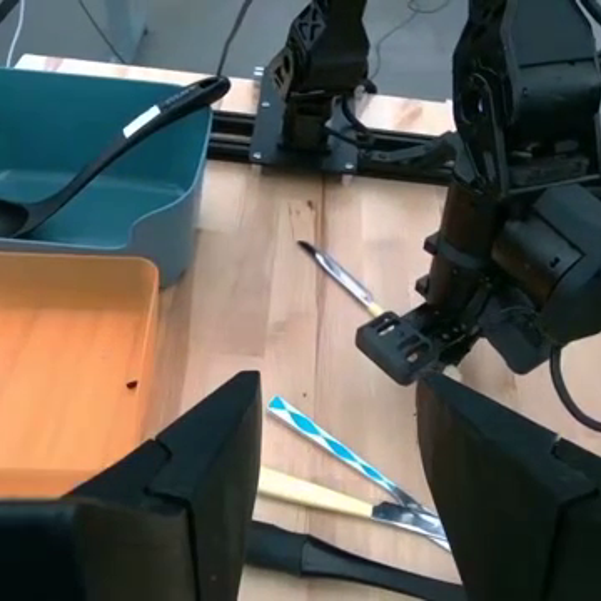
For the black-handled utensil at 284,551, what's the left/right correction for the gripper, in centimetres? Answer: 1.6 left
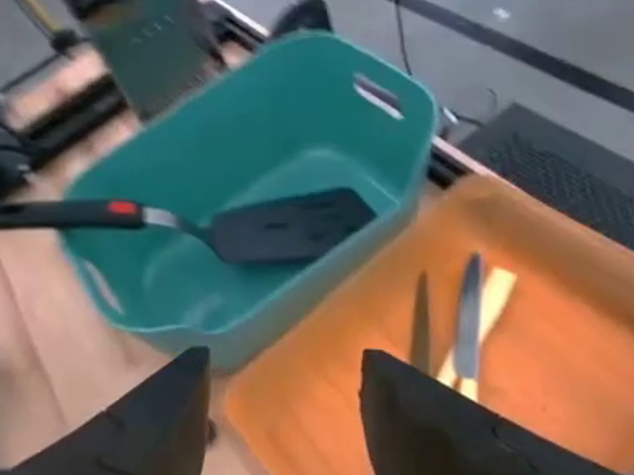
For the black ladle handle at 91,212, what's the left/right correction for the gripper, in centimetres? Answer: 12.9 left
